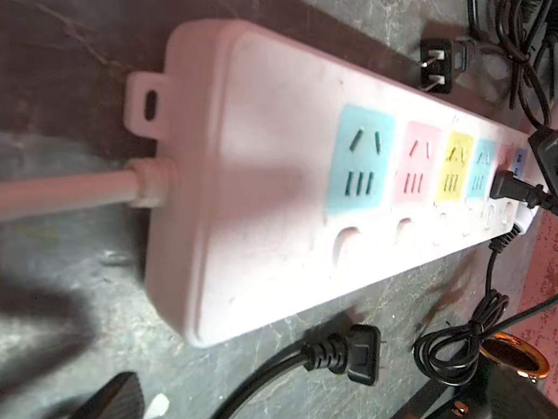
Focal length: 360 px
Q: Sorting objects by depth in ascending order, with depth measured from the camera, which comes first, the power strip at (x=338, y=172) or the black plug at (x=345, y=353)?
A: the power strip
Q: If the power strip and the black plug were slid sideways until both sat on one line of sight from the camera, which would be hidden behind the other, the black plug or the power strip?
A: the black plug
